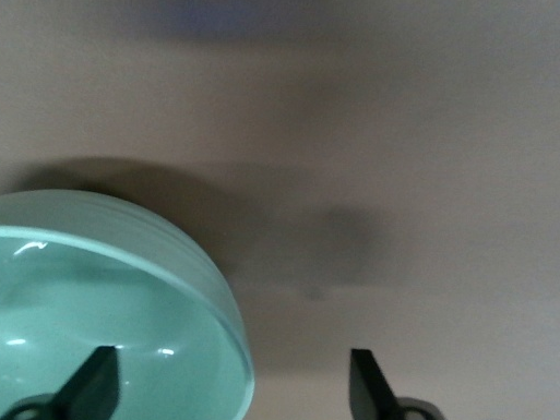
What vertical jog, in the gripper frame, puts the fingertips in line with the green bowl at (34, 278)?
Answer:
Up: 2.5 cm
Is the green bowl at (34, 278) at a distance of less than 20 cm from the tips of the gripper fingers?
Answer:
Yes
